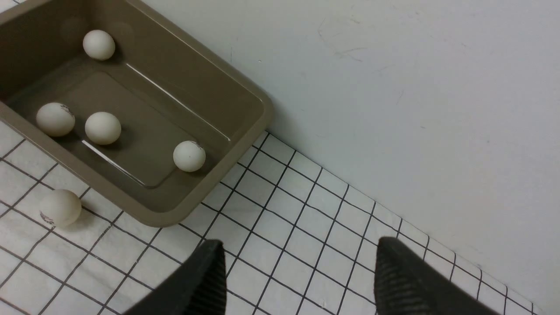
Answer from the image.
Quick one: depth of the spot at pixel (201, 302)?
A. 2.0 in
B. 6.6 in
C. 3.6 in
C
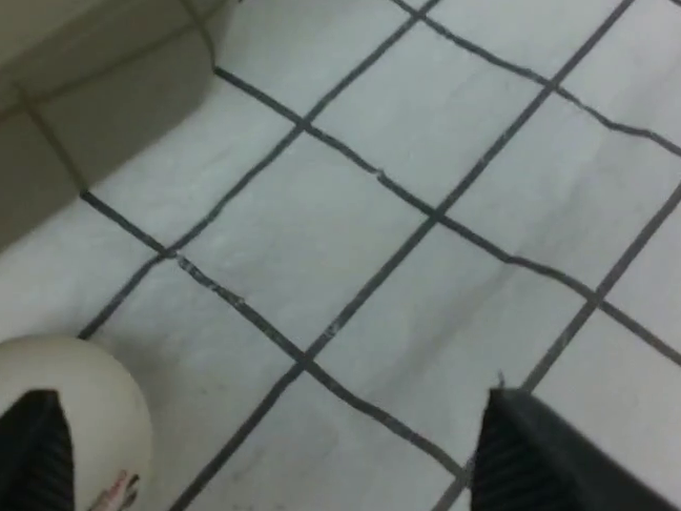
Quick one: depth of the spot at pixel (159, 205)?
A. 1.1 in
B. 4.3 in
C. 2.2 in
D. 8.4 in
D
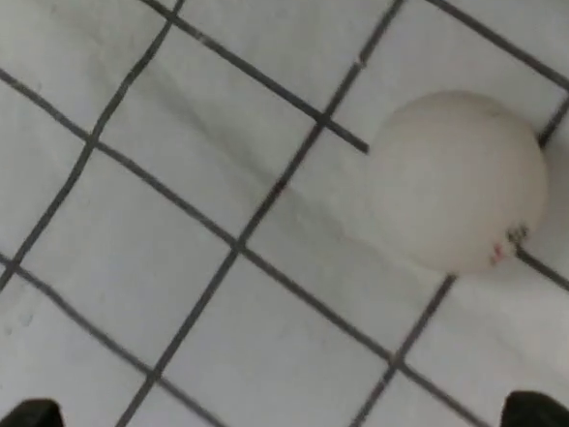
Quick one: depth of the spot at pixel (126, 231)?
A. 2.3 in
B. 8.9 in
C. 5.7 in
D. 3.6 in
B
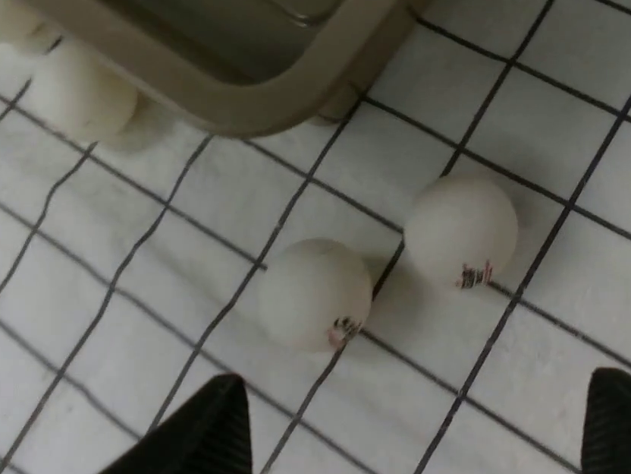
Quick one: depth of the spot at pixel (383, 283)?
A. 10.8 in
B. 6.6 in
A
